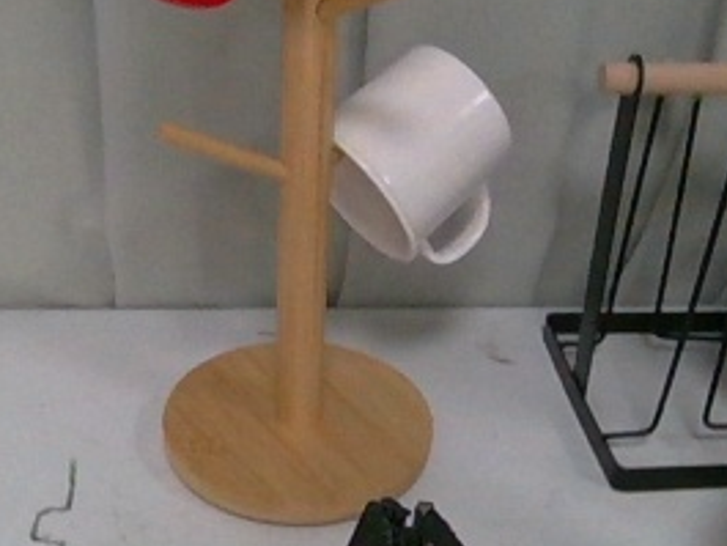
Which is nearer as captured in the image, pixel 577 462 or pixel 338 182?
pixel 338 182

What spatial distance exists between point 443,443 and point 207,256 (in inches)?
6.42

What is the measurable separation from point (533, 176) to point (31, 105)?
10.12 inches

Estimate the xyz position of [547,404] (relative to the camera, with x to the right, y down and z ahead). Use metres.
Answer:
(0.092, 0.067, 0.564)

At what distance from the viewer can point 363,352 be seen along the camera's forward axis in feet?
1.95

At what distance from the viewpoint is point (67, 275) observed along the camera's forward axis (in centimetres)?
59.0

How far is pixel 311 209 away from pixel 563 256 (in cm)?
21.3

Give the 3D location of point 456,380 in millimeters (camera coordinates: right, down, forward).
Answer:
(48, 56, 578)

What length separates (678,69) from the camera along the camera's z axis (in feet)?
1.56

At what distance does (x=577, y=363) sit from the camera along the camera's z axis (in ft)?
1.84

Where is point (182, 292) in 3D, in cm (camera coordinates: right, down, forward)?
(-10.1, 1.1, 60.7)

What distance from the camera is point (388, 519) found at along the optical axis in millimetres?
94

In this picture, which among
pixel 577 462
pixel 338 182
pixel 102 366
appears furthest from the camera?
pixel 102 366

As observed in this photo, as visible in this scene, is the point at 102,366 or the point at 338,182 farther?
the point at 102,366

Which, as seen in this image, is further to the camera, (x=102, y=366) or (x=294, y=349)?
(x=102, y=366)

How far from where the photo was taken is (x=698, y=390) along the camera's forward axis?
0.58 m

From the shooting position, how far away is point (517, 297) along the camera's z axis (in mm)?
637

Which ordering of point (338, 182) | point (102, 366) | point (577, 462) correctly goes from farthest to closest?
point (102, 366), point (577, 462), point (338, 182)

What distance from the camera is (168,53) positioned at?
19.89 inches

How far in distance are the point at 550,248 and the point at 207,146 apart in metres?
0.26

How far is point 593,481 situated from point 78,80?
0.31 meters

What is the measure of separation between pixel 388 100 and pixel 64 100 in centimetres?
16.6

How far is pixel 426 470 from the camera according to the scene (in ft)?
1.69
